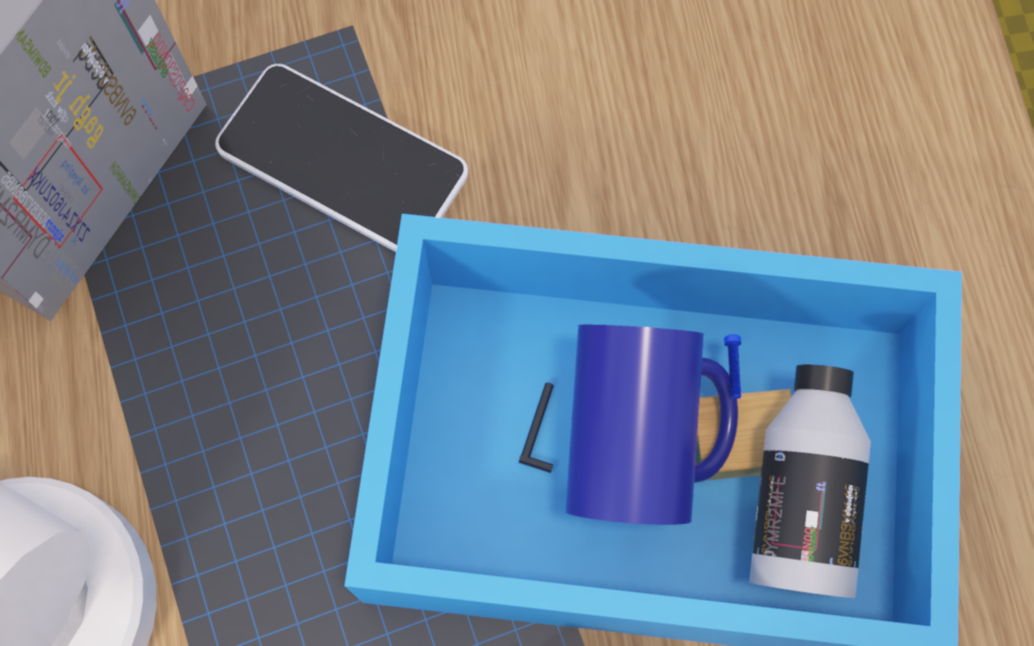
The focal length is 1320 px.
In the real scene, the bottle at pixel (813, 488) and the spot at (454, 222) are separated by 9.2 inches, point to point.
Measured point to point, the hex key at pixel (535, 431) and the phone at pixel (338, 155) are 8.2 inches apart.
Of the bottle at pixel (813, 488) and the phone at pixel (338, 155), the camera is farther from the phone.
